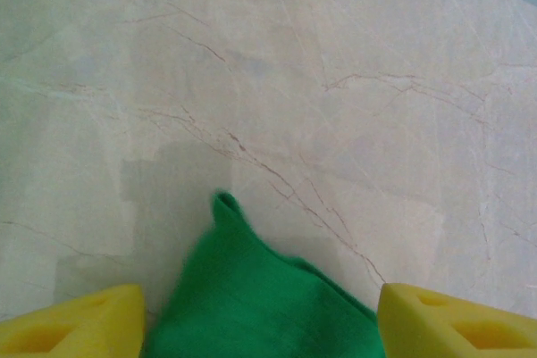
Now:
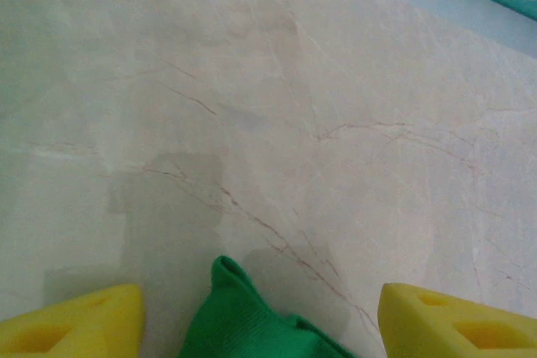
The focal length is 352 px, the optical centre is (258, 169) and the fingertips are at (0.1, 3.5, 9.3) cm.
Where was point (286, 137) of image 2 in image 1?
[294, 85]
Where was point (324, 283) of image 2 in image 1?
[330, 231]
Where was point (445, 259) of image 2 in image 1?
[452, 213]
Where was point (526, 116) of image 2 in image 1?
out of view
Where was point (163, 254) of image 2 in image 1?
[172, 197]
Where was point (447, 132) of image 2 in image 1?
[457, 86]
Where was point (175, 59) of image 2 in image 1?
[184, 4]
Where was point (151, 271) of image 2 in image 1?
[160, 214]
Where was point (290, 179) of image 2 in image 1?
[298, 127]
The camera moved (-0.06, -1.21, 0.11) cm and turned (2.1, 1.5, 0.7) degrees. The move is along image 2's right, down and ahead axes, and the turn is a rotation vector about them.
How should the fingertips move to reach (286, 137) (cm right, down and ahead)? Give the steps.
Same point in image 1: (294, 85)
Lens distortion: small
Without the rotation = (294, 85) rotated by (-2.1, -1.5, -0.7) degrees = (284, 98)
Shift in y = 98 − 137 = -39 px
Pixels from centre = 98 − 169 = -71 px
Depth = (focal length × move down − pixels from centre × move ahead) / shift = (352 × (-1.21) − (-71) × 0.11) / (-39) = (-425.92 − (-7.81)) / (-39) = -418.11 / (-39) = 10.7 cm
Right of the camera = (x − centre x) × depth / focal length = (286 − 258) × 10.7 / 352 = 0.9 cm
Down from the camera = (y − centre y) × depth / focal length = (137 − 169) × 10.7 / 352 = -1.0 cm
From the fingertips = (right, down, depth) − fingertips = (0.9, -1.0, 10.7) − (0.1, 3.5, 9.3) = (0.8, -4.5, 1.4) cm
Would closing now pinch that exact spot? no
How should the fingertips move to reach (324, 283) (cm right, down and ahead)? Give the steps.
Same point in image 1: (330, 231)
Lens distortion: small
Without the rotation = (330, 231) rotated by (-2.1, -1.5, -0.7) degrees = (322, 243)
Shift in y = 243 − 283 = -40 px
Pixels from centre = 243 − 169 = 74 px
Depth = (focal length × move down − pixels from centre × move ahead) / shift = (352 × (-1.21) − 74 × 0.11) / (-40) = (-425.92 − 8.14) / (-40) = -434.06 / (-40) = 10.9 cm
Right of the camera = (x − centre x) × depth / focal length = (324 − 258) × 10.9 / 352 = 2.0 cm
Down from the camera = (y − centre y) × depth / focal length = (283 − 169) × 10.9 / 352 = 3.5 cm
From the fingertips = (right, down, depth) − fingertips = (2.0, 3.5, 10.9) − (0.1, 3.5, 9.3) = (1.9, 0.0, 1.6) cm
Would closing now pinch that exact spot? maybe
